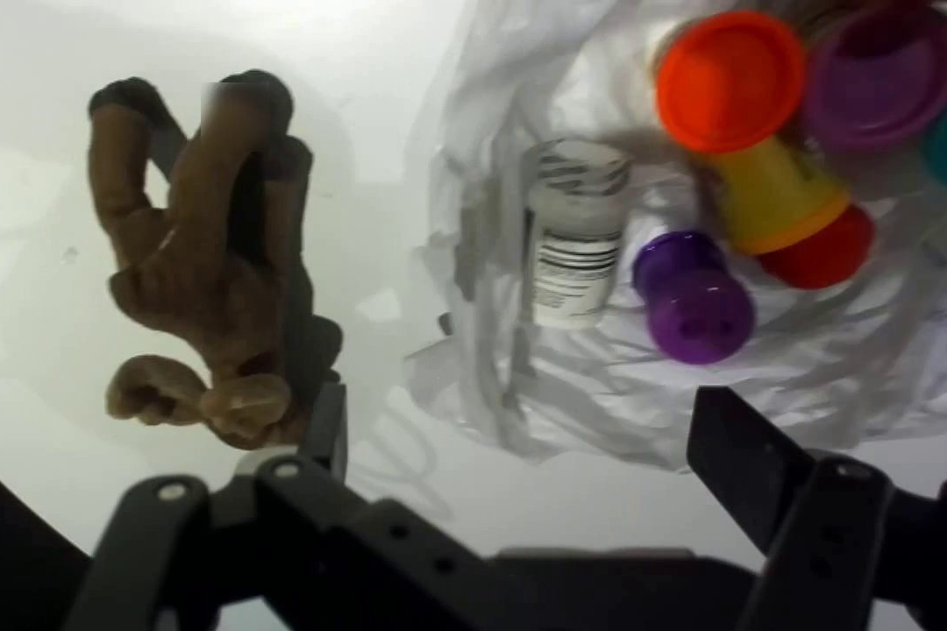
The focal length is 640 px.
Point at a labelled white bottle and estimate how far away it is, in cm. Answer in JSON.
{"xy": [578, 204], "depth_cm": 27.8}
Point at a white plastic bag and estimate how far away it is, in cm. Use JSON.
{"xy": [843, 369], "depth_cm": 31.4}
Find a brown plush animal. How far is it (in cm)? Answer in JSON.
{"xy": [196, 283], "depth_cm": 28.6}
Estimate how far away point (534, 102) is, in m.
0.295
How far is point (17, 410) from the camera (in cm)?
46.2
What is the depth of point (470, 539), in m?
0.473
